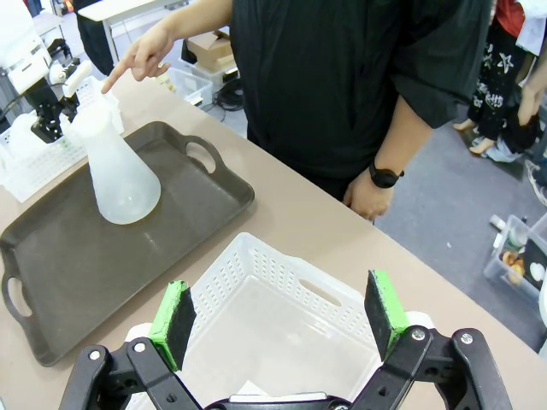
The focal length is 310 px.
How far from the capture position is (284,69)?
1.482ft

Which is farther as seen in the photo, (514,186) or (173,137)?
(514,186)

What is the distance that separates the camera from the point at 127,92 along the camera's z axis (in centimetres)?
68.0

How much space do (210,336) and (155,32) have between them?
0.476 metres

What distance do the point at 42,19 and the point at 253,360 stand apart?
8.930 ft

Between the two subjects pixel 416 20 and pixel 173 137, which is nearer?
pixel 416 20

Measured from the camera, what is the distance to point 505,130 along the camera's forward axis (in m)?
1.671

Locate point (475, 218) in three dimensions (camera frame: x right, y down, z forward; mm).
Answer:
(1166, 33, 1534)

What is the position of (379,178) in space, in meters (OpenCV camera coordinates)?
(0.181, -0.059, 0.508)

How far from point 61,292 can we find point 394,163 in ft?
1.831

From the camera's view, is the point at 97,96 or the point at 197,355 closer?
the point at 197,355

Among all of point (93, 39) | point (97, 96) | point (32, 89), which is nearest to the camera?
point (32, 89)

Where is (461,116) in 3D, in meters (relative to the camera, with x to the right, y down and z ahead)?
(1.494, -0.767, 2.085)

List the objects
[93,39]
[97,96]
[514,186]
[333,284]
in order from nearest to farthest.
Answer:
[333,284] < [97,96] < [93,39] < [514,186]

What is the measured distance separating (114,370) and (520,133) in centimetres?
233.4

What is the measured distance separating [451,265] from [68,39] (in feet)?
17.207

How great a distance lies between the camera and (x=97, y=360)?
0.076 m

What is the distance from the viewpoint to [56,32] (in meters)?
3.325

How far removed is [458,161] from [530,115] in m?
0.631

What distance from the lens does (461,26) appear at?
0.953 feet

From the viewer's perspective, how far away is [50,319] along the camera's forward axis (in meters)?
0.341

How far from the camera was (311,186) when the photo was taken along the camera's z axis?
19.07 inches

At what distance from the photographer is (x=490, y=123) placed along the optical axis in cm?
170.4
